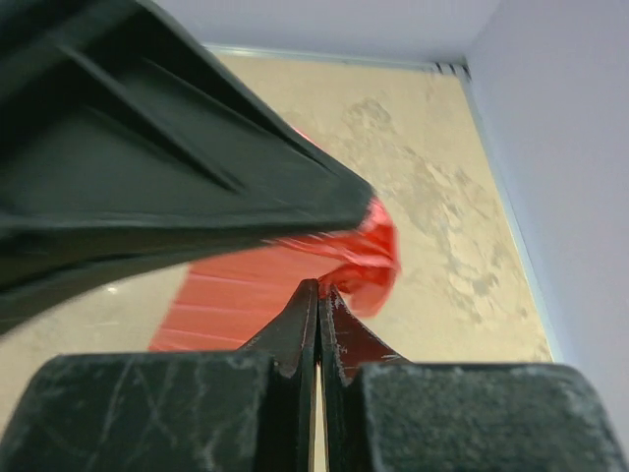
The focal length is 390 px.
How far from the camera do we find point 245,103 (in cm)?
10.2

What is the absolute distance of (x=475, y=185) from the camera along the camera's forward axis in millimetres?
628

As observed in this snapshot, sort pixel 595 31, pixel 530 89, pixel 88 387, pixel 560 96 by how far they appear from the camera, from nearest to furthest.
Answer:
pixel 88 387, pixel 595 31, pixel 560 96, pixel 530 89

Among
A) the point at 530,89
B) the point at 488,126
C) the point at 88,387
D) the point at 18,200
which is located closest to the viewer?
the point at 88,387

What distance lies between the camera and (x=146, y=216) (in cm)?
8.6

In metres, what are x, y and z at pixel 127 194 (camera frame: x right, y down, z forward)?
(-0.045, -0.011, 0.090)

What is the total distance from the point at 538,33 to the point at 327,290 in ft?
2.178

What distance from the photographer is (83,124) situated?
0.093 metres

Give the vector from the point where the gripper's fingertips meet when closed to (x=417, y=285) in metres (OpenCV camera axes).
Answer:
(0.132, 0.042, 0.385)

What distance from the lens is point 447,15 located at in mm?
669

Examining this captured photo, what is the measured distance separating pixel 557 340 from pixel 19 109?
2.124 feet

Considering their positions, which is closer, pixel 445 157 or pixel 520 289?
pixel 520 289

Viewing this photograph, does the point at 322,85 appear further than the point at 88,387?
Yes

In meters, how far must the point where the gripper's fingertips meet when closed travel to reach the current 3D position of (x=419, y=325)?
0.397

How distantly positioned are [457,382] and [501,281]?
59.7cm

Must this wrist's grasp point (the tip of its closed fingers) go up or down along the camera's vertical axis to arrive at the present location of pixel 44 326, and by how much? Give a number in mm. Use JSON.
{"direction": "down", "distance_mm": 73}

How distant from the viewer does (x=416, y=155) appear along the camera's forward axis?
622 mm

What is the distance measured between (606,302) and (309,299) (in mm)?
544

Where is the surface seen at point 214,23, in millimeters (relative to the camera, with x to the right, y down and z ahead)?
(-174, -354, 619)

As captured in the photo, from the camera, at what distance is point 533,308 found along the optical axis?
1.860ft

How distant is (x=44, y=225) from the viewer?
0.076 m

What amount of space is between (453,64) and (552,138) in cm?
27.6

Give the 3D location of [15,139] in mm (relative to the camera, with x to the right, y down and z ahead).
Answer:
(-68, -23, 85)

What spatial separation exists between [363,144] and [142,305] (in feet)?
1.275

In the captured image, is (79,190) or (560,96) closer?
(79,190)

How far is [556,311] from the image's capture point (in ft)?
1.860

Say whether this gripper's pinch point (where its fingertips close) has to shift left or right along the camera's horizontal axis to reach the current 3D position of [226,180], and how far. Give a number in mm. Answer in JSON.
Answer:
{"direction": "left", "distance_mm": 22}
